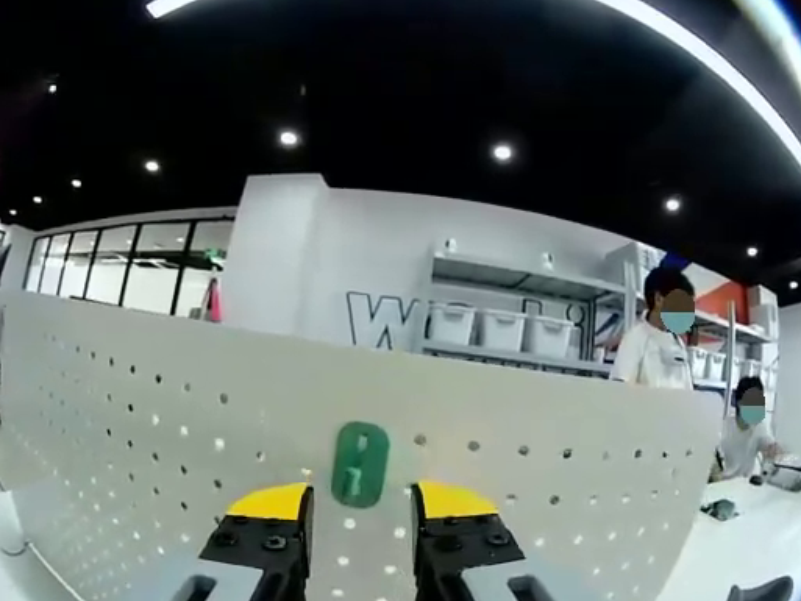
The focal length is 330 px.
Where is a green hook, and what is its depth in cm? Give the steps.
Pixel: (359, 464)
Endpoints: (334, 461), (387, 469)
Size in pixels = √((387 − 334)² + (469 − 461)²) = 54 px
Actual size ≈ 2.6 cm
Distance from the camera = focal length × actual size ÷ size in pixels = 330 × 2.6 ÷ 54 = 15.9 cm
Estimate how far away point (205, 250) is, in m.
3.41
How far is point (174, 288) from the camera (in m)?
3.44
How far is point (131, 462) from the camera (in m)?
0.17
